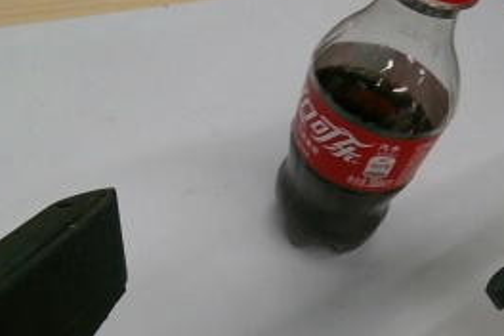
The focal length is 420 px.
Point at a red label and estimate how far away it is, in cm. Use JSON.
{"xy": [371, 163], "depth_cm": 16.6}
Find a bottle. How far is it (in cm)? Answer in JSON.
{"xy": [375, 107], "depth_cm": 15.3}
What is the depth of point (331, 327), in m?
0.210
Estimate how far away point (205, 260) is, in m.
0.217
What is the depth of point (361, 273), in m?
0.232
